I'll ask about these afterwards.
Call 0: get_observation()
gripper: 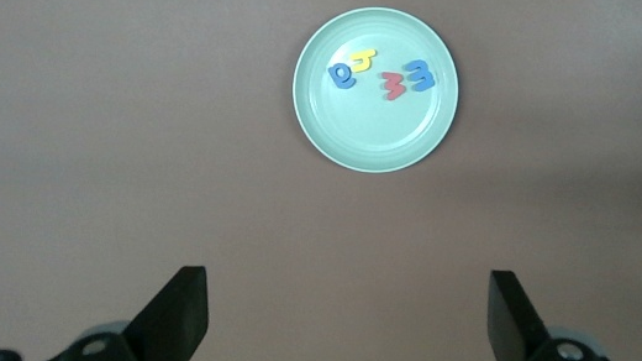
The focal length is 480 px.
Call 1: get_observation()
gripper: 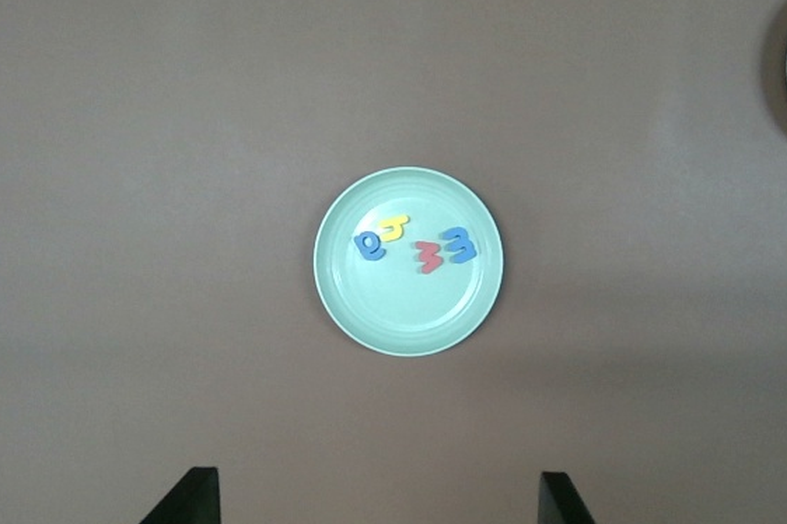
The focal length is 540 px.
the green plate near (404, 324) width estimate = 20.1 centimeters.
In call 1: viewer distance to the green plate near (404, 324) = 59.4 centimeters.
